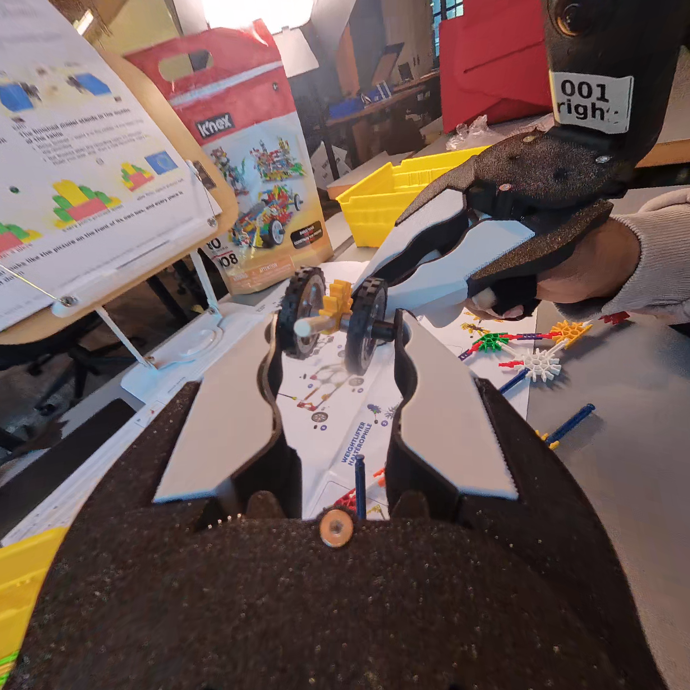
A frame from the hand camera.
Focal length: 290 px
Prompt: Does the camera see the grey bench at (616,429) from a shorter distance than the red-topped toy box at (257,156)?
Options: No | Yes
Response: Yes

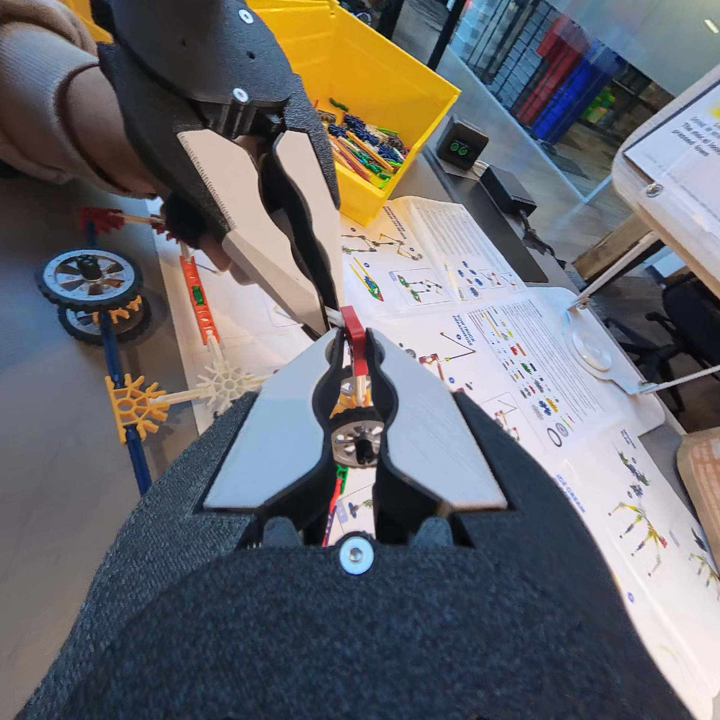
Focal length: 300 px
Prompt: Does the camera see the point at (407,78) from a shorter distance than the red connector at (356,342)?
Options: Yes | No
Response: No

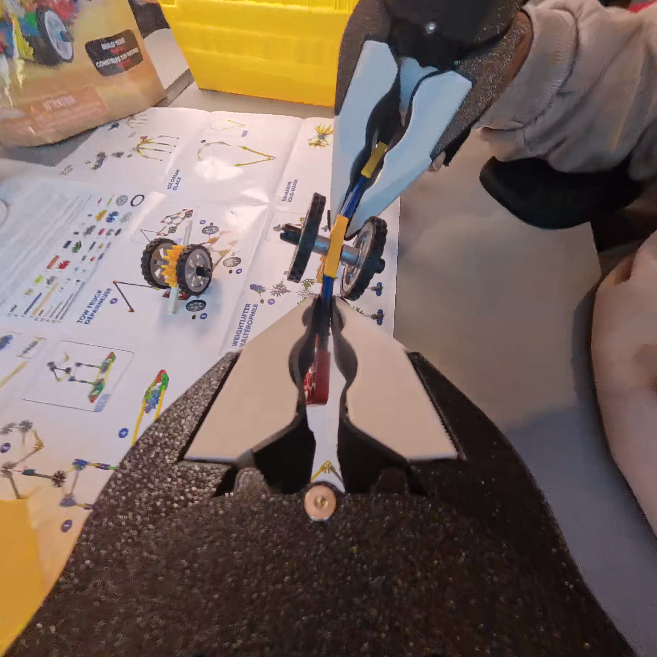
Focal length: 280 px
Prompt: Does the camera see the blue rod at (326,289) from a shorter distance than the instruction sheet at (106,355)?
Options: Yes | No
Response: Yes

